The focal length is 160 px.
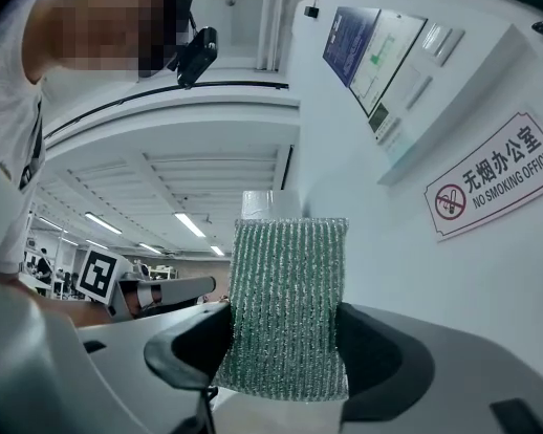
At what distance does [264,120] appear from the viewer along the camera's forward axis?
1.27m

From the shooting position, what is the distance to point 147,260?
210.41 inches

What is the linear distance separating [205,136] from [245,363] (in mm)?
1652

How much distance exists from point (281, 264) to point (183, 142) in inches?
68.30

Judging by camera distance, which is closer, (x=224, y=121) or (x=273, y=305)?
(x=273, y=305)

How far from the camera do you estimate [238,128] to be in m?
1.31

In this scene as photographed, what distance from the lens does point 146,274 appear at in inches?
8.11

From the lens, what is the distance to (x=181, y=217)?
8.525ft

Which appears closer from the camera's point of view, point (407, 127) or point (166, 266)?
point (407, 127)

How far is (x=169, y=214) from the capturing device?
122.45 inches

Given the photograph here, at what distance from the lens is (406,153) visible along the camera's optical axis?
0.826ft

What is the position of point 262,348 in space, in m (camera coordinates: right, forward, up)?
(-0.006, 0.073, -0.074)

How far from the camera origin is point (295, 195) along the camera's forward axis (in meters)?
1.00

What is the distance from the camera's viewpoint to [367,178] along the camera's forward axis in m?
0.44

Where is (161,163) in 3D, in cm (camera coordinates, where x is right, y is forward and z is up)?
(-151.1, 192.3, 75.4)

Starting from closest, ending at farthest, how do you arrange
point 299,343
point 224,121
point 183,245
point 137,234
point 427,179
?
point 299,343 < point 427,179 < point 224,121 < point 137,234 < point 183,245

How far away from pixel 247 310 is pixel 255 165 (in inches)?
85.11

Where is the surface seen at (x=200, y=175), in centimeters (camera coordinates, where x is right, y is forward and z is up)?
(-103.6, 220.7, 61.0)

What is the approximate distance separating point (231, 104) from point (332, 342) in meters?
1.76

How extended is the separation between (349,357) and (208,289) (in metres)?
0.19

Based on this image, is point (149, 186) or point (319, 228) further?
point (149, 186)

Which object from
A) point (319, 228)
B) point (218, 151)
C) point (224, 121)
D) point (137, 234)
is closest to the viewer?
point (319, 228)

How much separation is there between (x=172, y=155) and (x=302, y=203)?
71.11 inches
